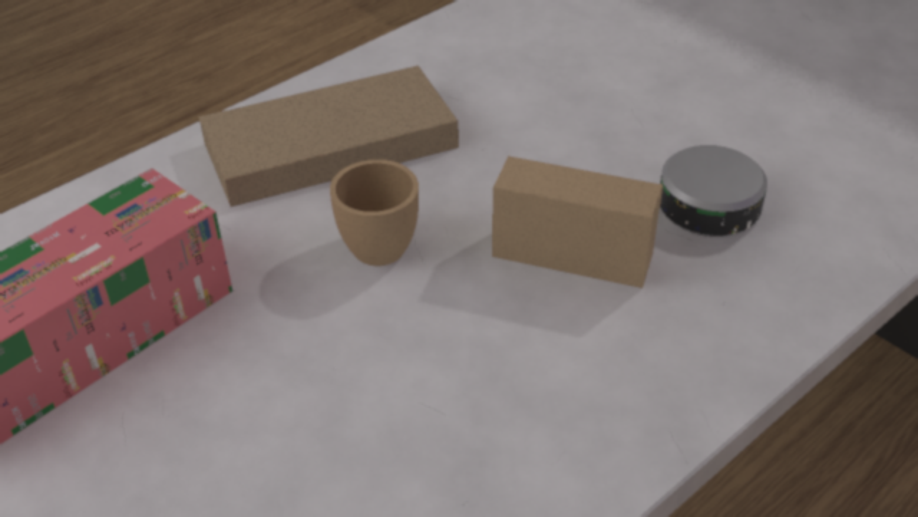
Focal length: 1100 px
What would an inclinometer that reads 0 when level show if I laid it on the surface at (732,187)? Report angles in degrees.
0
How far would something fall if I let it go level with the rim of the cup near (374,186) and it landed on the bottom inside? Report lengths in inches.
2
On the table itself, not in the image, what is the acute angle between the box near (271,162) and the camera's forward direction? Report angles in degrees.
68
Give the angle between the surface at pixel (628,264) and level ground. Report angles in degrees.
90
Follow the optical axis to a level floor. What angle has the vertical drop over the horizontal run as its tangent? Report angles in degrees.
42
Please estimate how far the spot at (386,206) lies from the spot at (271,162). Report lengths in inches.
4
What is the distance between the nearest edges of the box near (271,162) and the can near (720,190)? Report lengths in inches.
7
